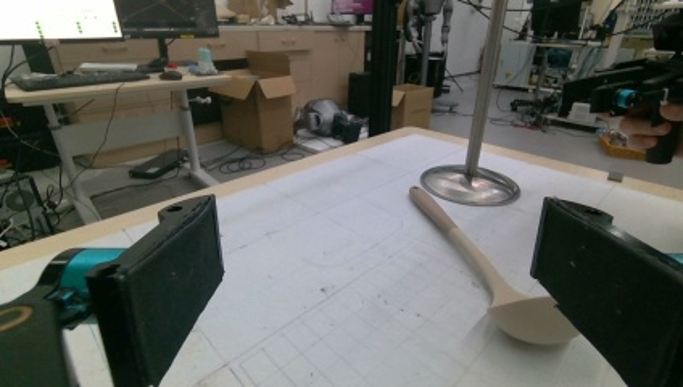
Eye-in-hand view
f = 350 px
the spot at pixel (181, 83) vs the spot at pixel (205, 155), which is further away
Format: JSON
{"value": "spot at pixel (205, 155)"}
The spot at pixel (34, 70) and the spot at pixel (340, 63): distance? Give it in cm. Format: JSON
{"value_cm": 235.6}
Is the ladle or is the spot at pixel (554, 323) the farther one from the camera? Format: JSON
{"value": "ladle"}
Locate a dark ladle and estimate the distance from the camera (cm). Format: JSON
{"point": null, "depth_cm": null}
